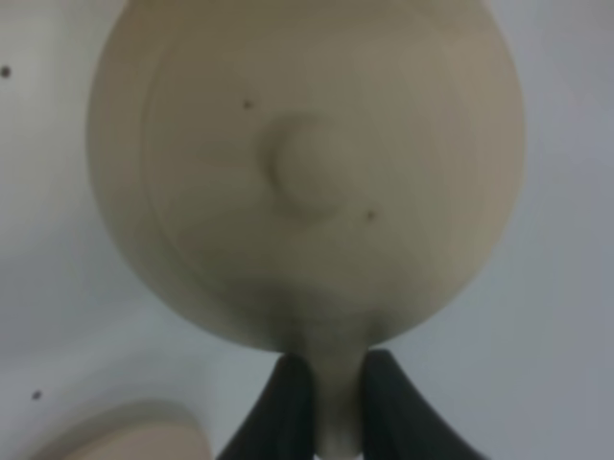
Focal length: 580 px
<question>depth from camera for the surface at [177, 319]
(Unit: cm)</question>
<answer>Approx. 21.9 cm.</answer>
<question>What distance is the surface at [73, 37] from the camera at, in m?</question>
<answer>Approx. 0.148 m.</answer>
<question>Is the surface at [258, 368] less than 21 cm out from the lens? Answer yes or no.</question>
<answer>No.</answer>
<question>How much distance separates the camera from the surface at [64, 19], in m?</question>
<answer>Approx. 0.145 m.</answer>
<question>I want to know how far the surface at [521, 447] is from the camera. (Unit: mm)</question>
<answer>Approx. 383 mm.</answer>
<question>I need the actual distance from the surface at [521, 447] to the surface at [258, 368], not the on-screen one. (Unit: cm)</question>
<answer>Approx. 20.8 cm.</answer>
